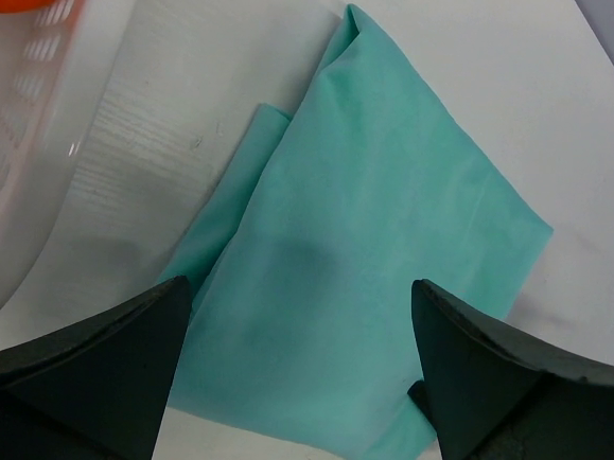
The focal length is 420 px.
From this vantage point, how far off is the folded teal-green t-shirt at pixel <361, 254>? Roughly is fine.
About 23 centimeters.
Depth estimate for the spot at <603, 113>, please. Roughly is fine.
About 40 centimeters.
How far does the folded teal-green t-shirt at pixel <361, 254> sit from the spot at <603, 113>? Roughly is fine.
About 33 centimeters.
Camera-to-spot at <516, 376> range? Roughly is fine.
About 7 centimeters.
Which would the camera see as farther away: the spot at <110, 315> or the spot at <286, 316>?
The spot at <286, 316>.
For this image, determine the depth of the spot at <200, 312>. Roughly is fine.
About 19 centimeters.
